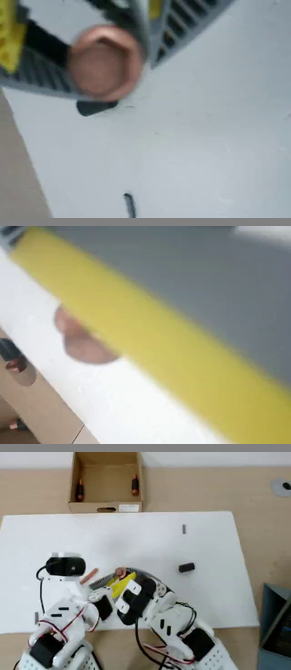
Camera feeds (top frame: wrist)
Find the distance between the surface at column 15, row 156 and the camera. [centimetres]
~22.0 cm
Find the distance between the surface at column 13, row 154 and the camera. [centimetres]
~22.0 cm
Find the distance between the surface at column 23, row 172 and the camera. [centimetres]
~21.5 cm
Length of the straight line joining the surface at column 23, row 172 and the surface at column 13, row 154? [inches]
~0.9 in
